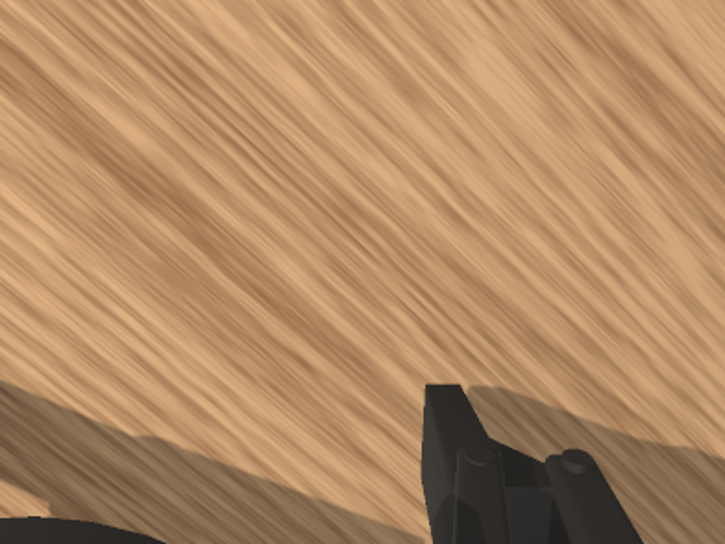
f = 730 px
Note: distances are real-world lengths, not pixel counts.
Input: Distance between the spot at (x=540, y=306) and the spot at (x=130, y=385) please
Tell me briefly.
Output: My estimate is 85 mm.
Input: Distance between the spot at (x=496, y=37) and the spot at (x=74, y=321) please
Tell me briefly.
Output: My estimate is 98 mm.
Input: Distance between the spot at (x=137, y=474) and the spot at (x=206, y=463) please
Tell me briefly.
Output: My estimate is 15 mm.
